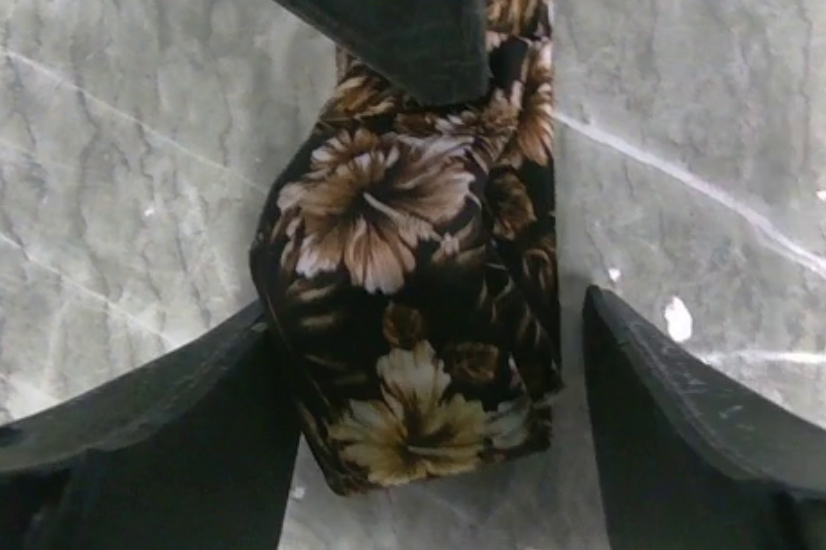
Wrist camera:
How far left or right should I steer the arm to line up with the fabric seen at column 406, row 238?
0.4 cm to the left
